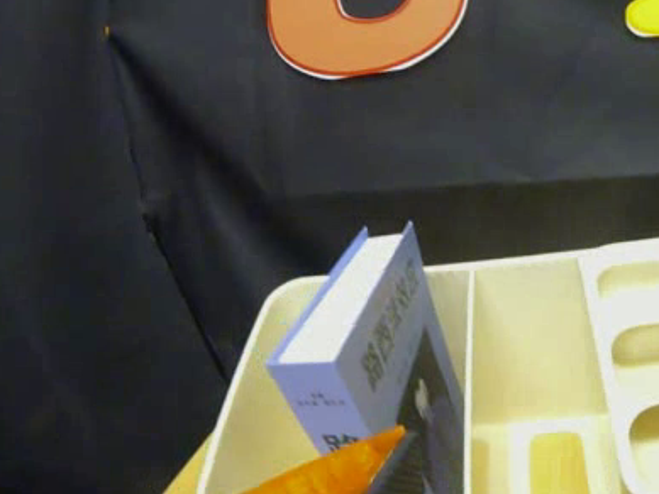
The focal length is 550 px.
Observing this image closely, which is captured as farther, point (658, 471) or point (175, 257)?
point (175, 257)

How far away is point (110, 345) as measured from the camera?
795 millimetres

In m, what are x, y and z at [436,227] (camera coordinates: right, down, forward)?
(0.129, -0.027, 0.640)

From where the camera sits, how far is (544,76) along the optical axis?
0.52 metres

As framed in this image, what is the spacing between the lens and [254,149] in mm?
716

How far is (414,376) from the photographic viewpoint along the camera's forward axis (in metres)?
0.30

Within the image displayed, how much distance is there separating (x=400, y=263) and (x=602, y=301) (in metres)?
0.14

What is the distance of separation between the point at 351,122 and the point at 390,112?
0.05 metres

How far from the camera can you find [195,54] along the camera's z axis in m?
0.70

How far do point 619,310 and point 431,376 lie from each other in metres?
0.13

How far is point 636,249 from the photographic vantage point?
0.33 meters

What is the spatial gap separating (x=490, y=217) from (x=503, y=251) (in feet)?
0.17

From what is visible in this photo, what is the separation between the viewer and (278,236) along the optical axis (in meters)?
0.76

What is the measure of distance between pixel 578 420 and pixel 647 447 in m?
0.19

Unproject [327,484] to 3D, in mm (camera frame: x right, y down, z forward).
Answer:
(-6, 66, 123)

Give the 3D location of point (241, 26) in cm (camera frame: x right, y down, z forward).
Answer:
(-14.2, -31.8, 66.2)

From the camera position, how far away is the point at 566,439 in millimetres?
390

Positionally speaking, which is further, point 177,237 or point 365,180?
point 177,237

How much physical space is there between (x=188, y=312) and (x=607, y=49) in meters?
0.74

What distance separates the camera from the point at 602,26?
46.6cm

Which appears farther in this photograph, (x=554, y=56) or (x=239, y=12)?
(x=239, y=12)

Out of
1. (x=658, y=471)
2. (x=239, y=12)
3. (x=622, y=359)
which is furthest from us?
(x=239, y=12)

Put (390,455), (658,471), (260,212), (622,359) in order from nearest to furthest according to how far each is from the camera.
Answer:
1. (390,455)
2. (658,471)
3. (622,359)
4. (260,212)
